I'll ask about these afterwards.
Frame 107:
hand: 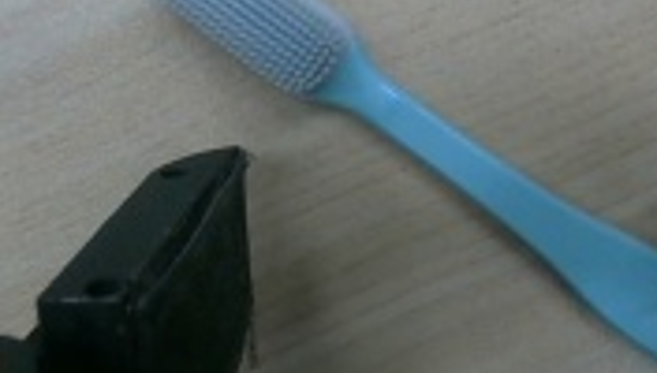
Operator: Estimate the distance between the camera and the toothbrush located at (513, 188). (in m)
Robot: 0.105 m
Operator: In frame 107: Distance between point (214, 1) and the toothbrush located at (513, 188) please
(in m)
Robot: 0.045 m
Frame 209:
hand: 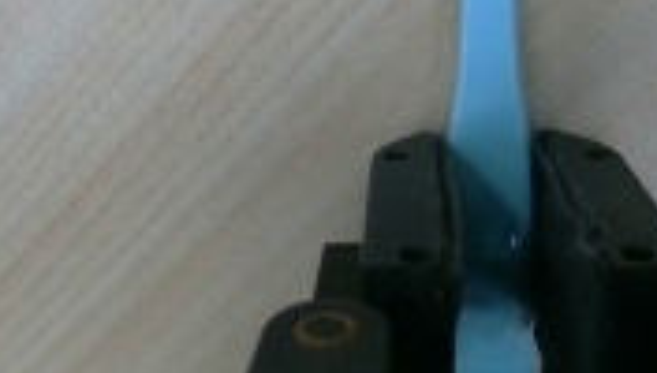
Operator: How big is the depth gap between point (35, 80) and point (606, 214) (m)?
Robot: 0.033 m
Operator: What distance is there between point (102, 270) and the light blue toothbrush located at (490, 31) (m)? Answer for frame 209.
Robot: 0.063 m
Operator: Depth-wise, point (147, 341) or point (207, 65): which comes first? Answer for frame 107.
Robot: Point (147, 341)
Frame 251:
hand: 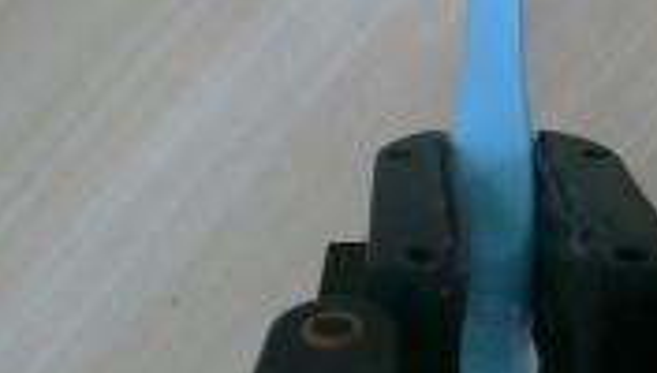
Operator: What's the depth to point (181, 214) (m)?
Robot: 0.169 m
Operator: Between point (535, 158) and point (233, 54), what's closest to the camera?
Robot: Point (535, 158)
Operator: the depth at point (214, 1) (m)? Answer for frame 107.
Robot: 0.101 m
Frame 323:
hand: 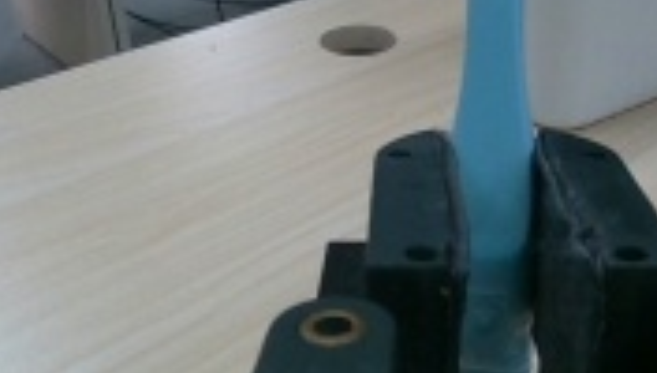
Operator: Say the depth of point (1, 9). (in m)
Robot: 2.308 m
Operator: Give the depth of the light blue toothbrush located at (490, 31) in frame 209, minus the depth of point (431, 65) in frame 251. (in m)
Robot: -0.066 m
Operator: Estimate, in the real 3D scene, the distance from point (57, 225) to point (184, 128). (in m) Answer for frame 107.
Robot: 0.021 m
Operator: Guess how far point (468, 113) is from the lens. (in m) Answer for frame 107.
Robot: 0.107 m
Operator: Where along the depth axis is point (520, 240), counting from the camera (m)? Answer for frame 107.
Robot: 0.109 m
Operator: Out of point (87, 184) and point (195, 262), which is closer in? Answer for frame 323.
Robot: Point (195, 262)
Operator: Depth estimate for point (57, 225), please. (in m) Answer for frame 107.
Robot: 0.111 m
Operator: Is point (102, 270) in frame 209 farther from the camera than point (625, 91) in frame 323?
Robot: Nope
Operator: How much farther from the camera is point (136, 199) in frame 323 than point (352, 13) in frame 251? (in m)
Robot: 0.210 m
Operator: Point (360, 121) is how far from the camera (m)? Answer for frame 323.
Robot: 0.424 m
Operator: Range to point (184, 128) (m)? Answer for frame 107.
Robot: 0.109 m
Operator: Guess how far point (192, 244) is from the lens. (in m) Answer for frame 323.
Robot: 0.343 m
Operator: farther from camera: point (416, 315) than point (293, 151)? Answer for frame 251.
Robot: Nope
